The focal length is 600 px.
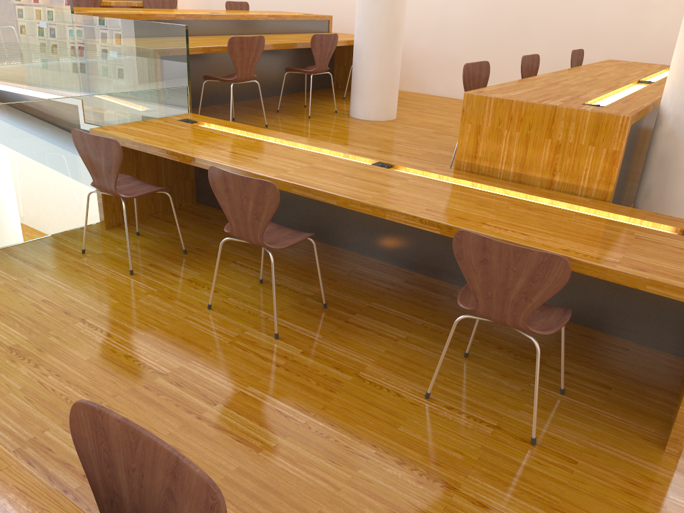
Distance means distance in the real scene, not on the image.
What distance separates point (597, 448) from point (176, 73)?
3290 millimetres

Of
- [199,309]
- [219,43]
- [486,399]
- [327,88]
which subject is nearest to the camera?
[486,399]

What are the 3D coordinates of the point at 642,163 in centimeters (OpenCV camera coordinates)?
(166, -51, 329)

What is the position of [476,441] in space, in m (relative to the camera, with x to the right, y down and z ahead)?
(0.46, 0.64, 2.05)

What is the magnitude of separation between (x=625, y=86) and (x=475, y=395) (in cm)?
227

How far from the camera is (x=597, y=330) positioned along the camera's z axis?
280 centimetres

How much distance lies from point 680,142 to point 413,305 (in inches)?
57.8

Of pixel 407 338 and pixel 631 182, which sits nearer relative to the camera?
pixel 407 338

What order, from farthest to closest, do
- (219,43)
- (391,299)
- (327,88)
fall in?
(327,88)
(219,43)
(391,299)

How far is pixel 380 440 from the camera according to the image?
2029mm

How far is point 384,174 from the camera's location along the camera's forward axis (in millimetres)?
2839

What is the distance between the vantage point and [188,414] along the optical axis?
6.87 feet

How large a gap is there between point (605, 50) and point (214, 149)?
4379 millimetres

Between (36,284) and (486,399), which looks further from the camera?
(36,284)

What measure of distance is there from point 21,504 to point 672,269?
6.39 ft

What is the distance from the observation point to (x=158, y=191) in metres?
3.09

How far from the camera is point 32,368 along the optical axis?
2.28 m

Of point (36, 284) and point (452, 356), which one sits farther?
point (36, 284)

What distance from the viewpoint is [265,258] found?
11.0 ft

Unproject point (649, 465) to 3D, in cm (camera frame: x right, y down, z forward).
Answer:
(103, 70, 199)

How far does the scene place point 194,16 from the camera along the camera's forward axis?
513cm

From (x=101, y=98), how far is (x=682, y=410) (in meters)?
3.26

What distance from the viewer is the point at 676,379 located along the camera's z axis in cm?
246
